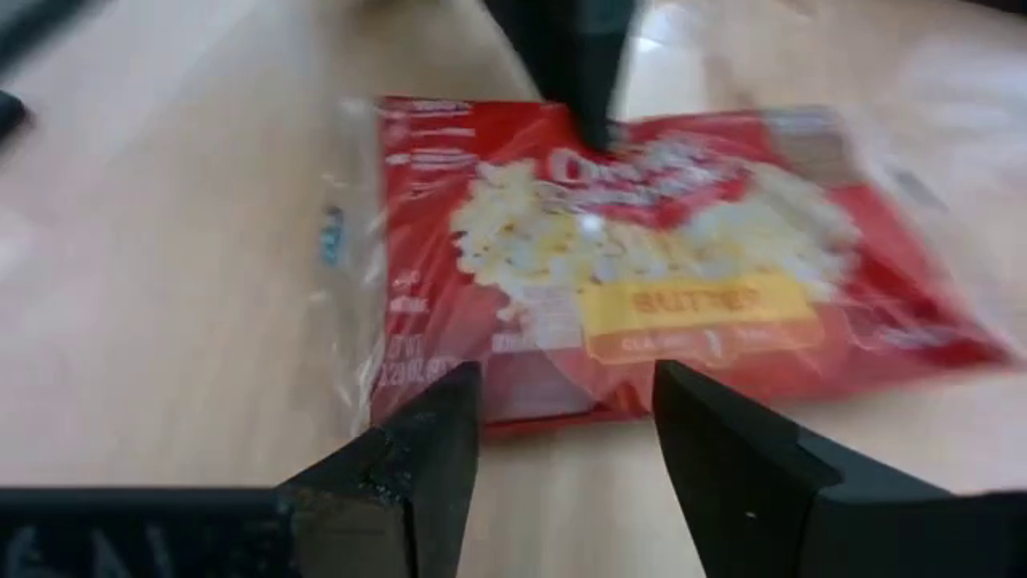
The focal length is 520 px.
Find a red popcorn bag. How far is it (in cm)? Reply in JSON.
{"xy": [708, 248], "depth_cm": 13.5}
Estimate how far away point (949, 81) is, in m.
0.227
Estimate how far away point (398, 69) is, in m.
0.179
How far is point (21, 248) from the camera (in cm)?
12.4
